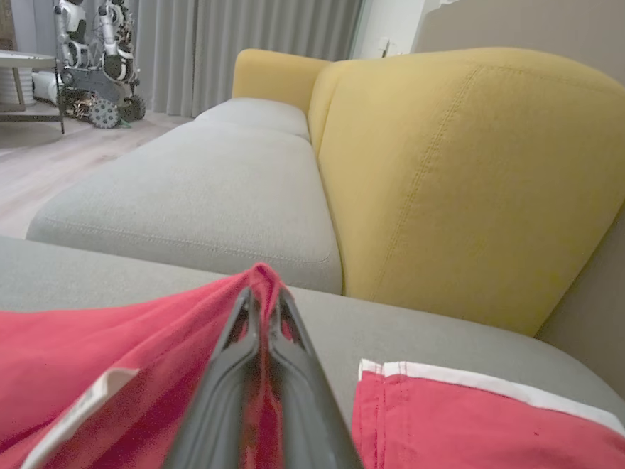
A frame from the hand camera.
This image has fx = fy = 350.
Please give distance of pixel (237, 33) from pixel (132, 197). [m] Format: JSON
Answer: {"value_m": 3.19}
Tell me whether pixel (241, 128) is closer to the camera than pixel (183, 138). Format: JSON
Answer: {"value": false}
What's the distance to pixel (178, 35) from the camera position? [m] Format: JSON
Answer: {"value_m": 3.22}
